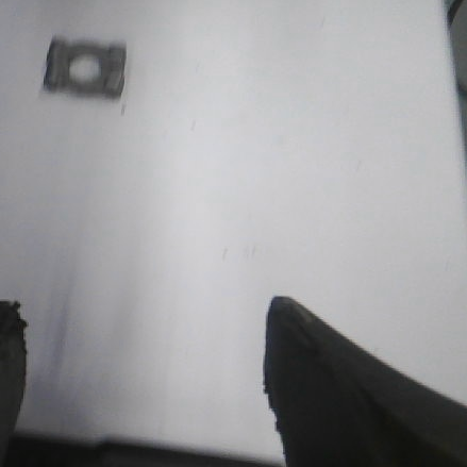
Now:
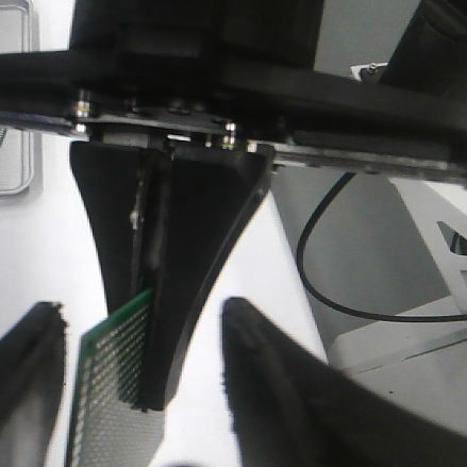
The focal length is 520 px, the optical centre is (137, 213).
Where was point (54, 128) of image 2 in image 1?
moved
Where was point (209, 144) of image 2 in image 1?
out of view
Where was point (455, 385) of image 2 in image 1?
out of view
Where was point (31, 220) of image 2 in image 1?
out of view
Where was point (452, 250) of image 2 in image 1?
out of view
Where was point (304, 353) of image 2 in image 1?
on the gripper
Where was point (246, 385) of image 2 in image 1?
on the gripper
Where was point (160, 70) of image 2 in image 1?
out of view
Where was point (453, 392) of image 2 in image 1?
out of view
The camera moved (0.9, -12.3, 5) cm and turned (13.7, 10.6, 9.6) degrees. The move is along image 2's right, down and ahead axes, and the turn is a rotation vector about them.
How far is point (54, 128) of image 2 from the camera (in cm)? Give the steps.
Match in image 1: it moved, so can't triangulate
Depth by eye ~ 15.4 cm
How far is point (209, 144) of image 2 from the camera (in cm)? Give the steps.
Match in image 1: out of view, so can't triangulate
Depth by eye ~ 13.4 cm
